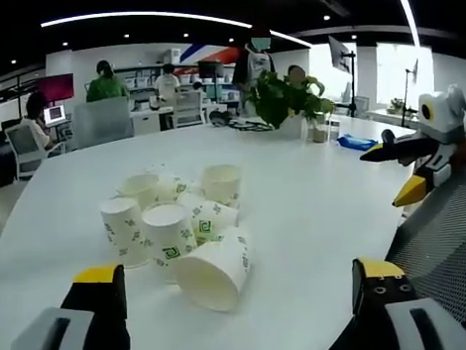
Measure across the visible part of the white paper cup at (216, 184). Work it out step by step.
Physical size ≈ 5.7 cm
Opposite edges: (201, 183), (239, 186)
Apparent size = √((239 − 201)² + (186 − 183)²) = 38 px
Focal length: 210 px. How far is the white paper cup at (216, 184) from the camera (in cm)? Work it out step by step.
Depth = focal length × physical size / apparent size = 210 × 5.7 / 38 = 31.5 cm
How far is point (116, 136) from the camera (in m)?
1.41
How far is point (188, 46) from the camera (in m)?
5.18
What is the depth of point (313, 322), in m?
0.16
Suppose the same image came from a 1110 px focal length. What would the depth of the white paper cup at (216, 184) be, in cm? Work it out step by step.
Depth = focal length × physical size / apparent size = 1110 × 5.7 / 38 = 166.5 cm
